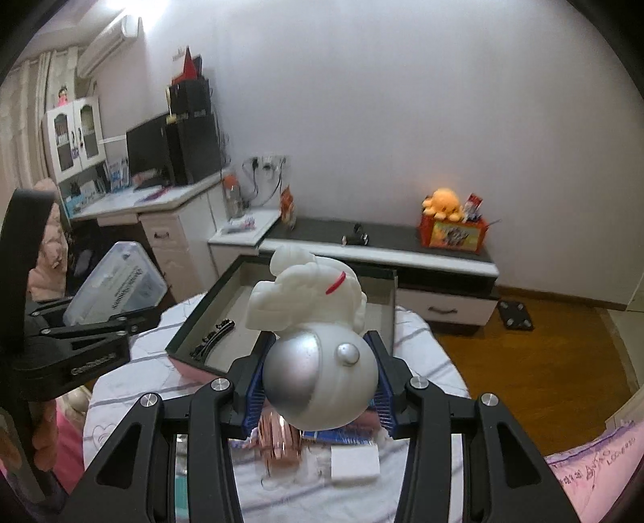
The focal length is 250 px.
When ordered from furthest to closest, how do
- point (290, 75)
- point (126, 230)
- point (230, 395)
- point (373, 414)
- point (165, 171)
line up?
point (126, 230) > point (165, 171) > point (290, 75) > point (373, 414) > point (230, 395)

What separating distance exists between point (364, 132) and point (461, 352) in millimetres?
1213

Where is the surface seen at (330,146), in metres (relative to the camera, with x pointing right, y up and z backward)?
(0.066, 0.667, -1.161)

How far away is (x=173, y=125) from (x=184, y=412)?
4.323ft

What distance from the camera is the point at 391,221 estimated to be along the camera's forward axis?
1.325m

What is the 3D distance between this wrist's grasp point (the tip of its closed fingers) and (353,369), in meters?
0.052

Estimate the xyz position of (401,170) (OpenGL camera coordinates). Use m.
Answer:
(0.432, 0.540, -1.148)

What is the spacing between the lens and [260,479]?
0.630 ft

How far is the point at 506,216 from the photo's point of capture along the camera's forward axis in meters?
1.102

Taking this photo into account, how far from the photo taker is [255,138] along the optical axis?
120.8 centimetres

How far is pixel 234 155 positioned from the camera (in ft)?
4.224

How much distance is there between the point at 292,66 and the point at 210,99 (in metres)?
0.527

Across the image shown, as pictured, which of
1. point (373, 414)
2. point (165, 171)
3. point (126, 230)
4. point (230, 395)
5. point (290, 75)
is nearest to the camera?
point (230, 395)

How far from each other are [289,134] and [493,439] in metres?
1.386

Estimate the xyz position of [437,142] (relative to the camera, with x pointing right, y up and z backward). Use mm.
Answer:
(598, 665, -1007)

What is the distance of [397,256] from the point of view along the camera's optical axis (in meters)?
1.068

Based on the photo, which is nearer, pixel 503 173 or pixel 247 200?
pixel 503 173

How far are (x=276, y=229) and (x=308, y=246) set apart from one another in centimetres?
26.5

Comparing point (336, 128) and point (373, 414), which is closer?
point (373, 414)

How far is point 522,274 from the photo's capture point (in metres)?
1.255

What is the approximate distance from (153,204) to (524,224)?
202.2 cm

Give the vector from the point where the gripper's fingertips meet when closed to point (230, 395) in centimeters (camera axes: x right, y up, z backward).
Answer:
(-3.0, -0.4, 5.6)

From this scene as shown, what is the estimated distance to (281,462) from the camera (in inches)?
8.24

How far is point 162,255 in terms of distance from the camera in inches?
45.04

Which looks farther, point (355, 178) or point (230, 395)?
point (355, 178)

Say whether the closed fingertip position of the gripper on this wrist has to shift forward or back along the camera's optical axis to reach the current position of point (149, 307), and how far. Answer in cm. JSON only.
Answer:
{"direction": "forward", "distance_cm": 3.9}

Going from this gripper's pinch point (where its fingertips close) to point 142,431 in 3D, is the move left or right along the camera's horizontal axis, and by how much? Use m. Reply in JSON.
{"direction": "left", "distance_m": 0.052}
